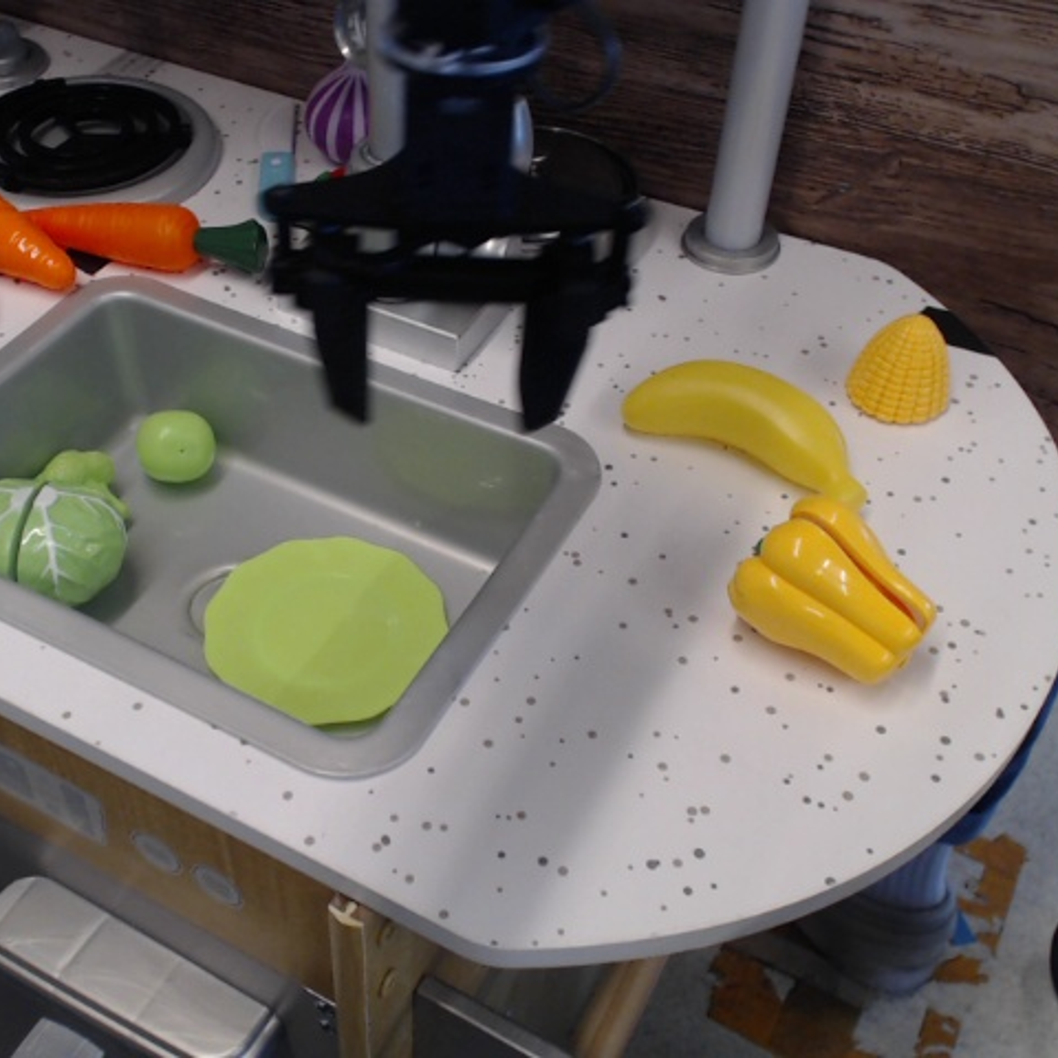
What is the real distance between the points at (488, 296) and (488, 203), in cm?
3.3
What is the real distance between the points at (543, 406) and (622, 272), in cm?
4.5
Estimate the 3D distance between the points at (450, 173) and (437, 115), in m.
0.02
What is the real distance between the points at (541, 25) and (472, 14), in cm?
2.4
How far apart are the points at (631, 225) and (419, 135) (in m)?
0.06
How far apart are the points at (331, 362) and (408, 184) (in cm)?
5.7
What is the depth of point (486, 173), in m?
0.34
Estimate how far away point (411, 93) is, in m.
0.32
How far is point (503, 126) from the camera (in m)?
0.33
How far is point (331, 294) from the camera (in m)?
0.36
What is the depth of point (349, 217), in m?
0.35
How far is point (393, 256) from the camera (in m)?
0.36
